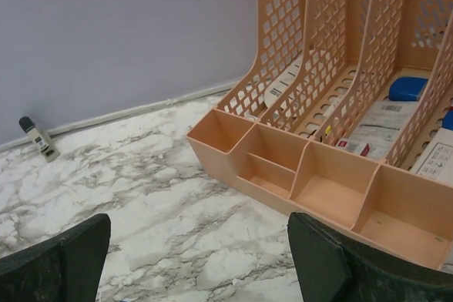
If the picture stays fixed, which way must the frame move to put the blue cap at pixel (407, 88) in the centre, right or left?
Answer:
Right
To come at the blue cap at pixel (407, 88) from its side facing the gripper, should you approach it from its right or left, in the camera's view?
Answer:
Left
